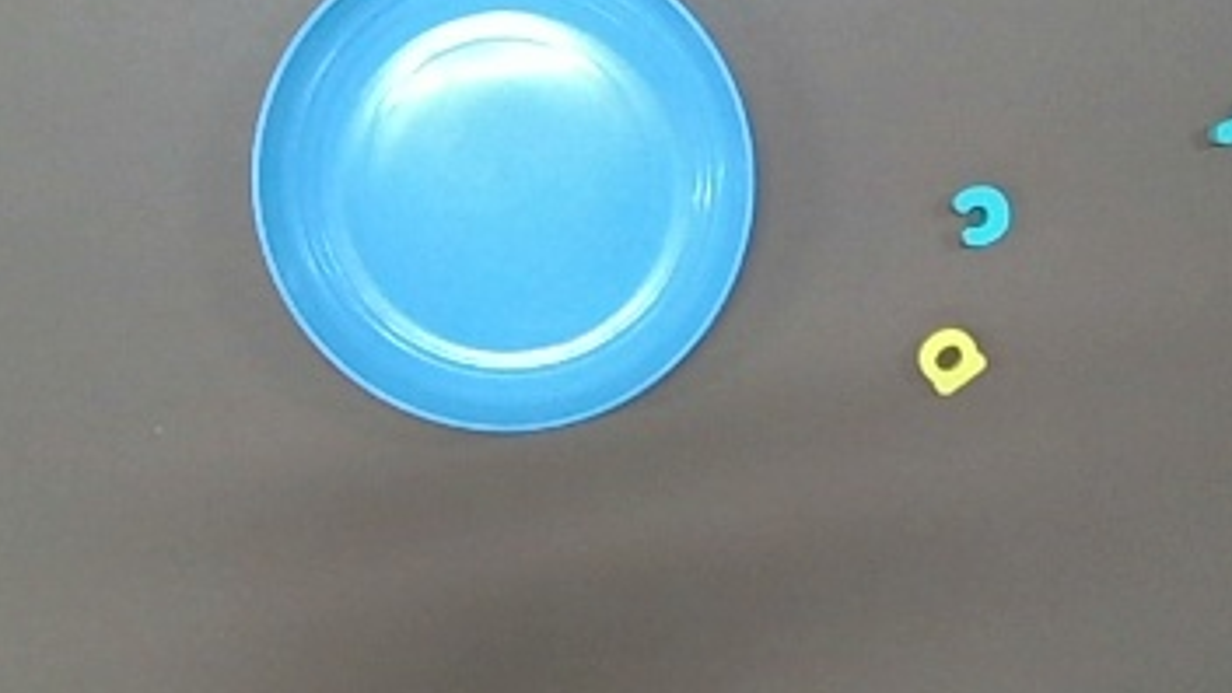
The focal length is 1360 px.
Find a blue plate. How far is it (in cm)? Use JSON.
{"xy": [505, 138], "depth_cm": 54.9}
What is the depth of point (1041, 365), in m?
0.577
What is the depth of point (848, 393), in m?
0.576
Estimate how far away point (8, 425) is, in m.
0.565
